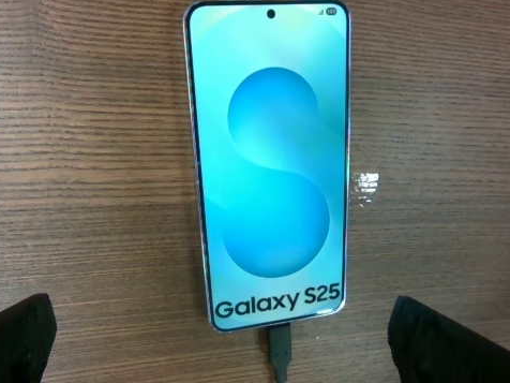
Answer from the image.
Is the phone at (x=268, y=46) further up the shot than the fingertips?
Yes.
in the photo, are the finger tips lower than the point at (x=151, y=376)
No.
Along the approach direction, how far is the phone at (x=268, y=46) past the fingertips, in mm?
I'd say 82 mm.
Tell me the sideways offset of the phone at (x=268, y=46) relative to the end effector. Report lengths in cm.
My estimate is 1.7 cm right.
